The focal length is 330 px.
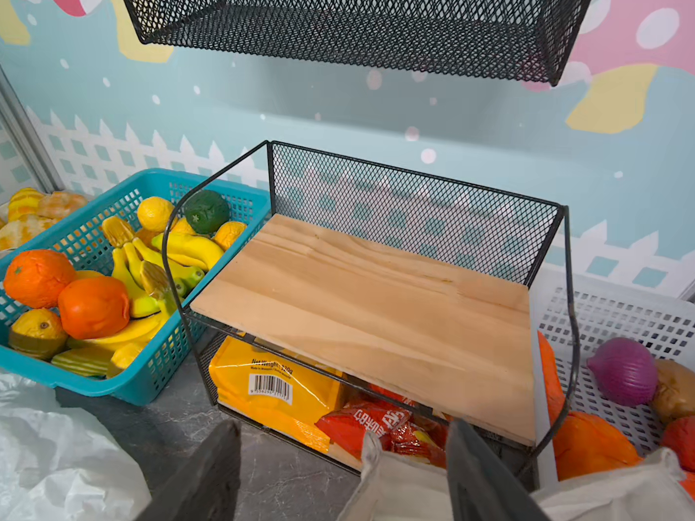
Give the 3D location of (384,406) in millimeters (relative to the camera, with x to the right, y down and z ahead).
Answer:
(31, 114, 280)

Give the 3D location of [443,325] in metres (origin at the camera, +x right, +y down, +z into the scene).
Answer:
(0.083, 0.052, 0.290)

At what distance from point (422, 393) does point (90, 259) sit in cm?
53.2

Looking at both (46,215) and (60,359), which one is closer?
(60,359)

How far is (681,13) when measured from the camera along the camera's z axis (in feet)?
1.032

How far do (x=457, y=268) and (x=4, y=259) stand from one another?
55.1 centimetres

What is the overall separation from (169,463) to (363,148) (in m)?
0.438

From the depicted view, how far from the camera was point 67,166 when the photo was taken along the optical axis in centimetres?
71.4

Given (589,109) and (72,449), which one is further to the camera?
(589,109)

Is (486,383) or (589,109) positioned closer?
(486,383)

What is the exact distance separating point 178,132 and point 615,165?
652 millimetres

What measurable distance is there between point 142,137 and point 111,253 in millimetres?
215

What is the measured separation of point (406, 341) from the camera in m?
0.276

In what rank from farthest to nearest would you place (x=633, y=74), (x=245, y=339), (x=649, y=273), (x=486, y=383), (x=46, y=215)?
(x=46, y=215)
(x=649, y=273)
(x=633, y=74)
(x=245, y=339)
(x=486, y=383)

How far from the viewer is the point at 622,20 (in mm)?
329

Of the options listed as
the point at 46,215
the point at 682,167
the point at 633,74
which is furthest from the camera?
the point at 46,215

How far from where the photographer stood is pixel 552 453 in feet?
0.919

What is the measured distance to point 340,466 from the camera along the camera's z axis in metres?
0.358

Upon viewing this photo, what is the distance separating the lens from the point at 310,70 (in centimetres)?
45.0

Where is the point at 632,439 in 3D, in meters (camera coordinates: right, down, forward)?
(0.330, 0.194, 0.392)

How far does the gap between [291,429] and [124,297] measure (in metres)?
0.265

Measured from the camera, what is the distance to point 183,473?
2.77 inches

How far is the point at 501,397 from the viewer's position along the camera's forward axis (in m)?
0.244
